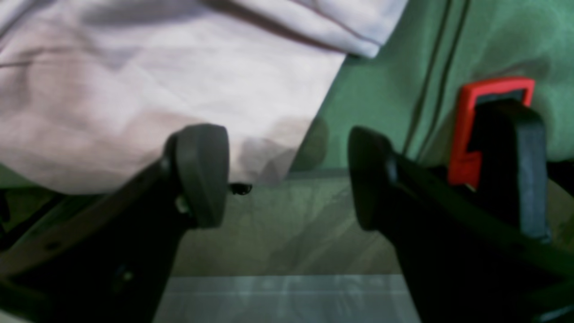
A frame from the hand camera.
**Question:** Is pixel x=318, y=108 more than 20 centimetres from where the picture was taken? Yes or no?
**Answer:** No.

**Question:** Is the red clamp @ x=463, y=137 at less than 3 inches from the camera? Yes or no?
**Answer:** No.

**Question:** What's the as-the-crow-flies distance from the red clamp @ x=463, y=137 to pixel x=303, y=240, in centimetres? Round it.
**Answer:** Best guess: 115 centimetres.

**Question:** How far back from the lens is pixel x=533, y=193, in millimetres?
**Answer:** I'd estimate 99 millimetres.

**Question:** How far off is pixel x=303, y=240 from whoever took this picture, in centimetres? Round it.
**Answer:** Close to 120 centimetres.

